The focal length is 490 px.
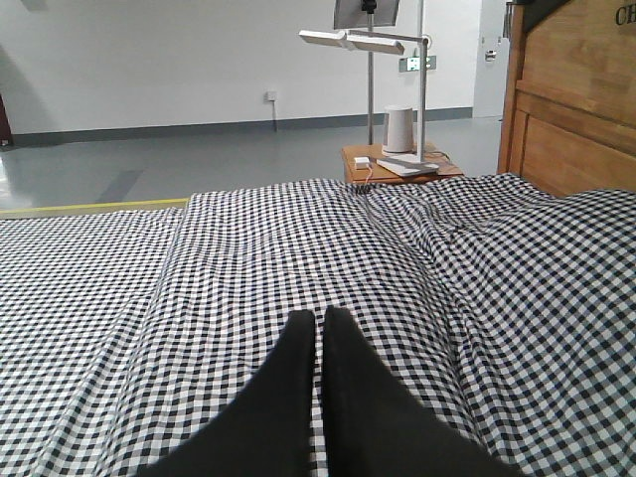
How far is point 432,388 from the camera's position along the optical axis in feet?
2.08

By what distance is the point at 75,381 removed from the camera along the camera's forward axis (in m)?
0.82

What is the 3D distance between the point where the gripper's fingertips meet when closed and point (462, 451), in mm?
59

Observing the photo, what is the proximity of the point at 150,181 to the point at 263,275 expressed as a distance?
2.80m

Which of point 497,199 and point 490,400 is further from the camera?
point 497,199

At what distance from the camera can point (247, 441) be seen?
64mm

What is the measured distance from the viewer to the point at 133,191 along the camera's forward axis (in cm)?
331.5

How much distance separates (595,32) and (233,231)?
94.7 cm

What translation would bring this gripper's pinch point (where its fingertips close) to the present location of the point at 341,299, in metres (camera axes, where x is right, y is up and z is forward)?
(0.032, -0.099, 0.715)

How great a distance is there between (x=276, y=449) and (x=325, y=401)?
0.04m

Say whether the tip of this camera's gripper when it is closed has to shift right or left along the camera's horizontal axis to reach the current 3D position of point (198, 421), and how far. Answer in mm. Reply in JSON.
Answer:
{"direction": "left", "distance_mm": 153}

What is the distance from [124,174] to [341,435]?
391.2 centimetres

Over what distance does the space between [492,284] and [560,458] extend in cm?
33.8

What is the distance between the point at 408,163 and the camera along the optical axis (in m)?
1.83

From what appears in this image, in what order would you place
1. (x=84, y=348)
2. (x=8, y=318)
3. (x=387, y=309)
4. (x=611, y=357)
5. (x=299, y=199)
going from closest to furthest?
(x=611, y=357) → (x=387, y=309) → (x=84, y=348) → (x=8, y=318) → (x=299, y=199)

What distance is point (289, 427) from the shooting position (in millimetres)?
68

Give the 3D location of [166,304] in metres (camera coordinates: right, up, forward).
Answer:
(-0.284, -0.148, 0.898)

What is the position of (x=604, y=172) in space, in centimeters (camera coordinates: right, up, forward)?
(63.4, 11.6, 111.9)

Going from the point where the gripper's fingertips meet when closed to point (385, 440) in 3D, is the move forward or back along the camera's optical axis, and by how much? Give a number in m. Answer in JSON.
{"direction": "back", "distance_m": 0.054}

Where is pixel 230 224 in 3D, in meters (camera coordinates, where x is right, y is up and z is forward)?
(-0.235, -0.001, 1.249)

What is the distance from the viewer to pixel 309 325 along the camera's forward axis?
108mm

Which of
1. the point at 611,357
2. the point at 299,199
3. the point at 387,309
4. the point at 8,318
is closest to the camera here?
the point at 611,357

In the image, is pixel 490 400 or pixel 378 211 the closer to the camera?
pixel 490 400

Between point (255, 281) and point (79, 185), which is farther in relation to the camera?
point (79, 185)

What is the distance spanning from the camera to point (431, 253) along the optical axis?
1.05m

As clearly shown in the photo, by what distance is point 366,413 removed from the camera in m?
0.07

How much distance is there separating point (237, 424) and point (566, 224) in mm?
922
